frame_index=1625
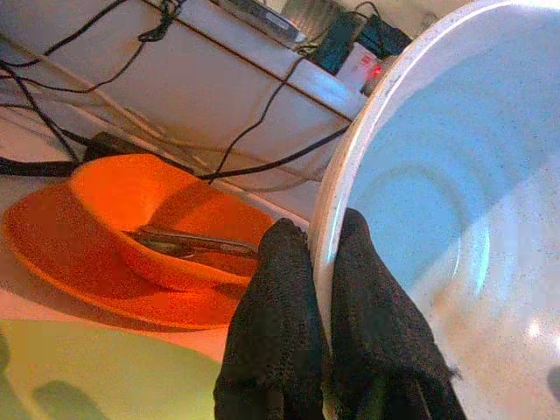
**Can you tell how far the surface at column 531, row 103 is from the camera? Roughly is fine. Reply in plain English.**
Approximately 0.13m.

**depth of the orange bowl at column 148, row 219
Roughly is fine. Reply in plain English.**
Roughly 0.35m from the viewpoint.

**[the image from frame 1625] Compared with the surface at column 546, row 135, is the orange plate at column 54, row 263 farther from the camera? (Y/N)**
Y

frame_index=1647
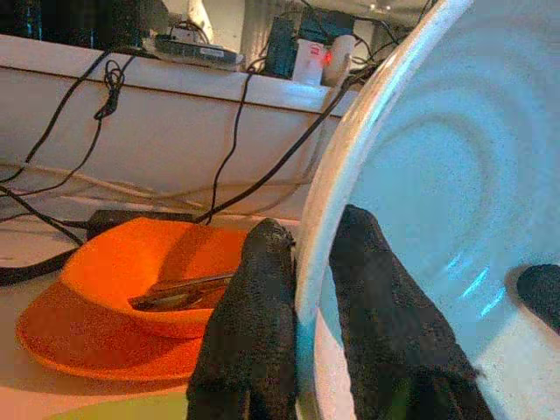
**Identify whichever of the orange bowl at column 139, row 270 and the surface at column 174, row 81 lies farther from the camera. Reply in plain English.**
It's the surface at column 174, row 81.

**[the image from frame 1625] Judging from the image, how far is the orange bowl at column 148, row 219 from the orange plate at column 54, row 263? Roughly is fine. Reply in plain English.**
Looks like 0.11m.

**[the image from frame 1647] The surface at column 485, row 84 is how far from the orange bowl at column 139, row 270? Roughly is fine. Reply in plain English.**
I get 0.33m.

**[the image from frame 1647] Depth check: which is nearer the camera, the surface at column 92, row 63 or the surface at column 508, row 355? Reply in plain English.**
Going with the surface at column 508, row 355.

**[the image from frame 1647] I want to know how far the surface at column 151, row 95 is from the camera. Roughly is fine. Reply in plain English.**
The surface at column 151, row 95 sits about 0.45m away.

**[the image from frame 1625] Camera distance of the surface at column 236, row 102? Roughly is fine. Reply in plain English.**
Depth: 0.46m.

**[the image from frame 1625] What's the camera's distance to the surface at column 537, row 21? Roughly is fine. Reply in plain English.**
0.09m, roughly.

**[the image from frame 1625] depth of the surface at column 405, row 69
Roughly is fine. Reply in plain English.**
0.07m.

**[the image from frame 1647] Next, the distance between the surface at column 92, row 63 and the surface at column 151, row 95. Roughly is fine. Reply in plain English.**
~0.07m

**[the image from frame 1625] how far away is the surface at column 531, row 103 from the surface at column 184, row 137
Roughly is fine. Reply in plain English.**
About 0.41m apart.

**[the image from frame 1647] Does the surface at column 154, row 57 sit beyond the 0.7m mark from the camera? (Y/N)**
N

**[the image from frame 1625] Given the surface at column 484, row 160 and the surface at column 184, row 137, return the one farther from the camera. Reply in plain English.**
The surface at column 184, row 137, by depth.

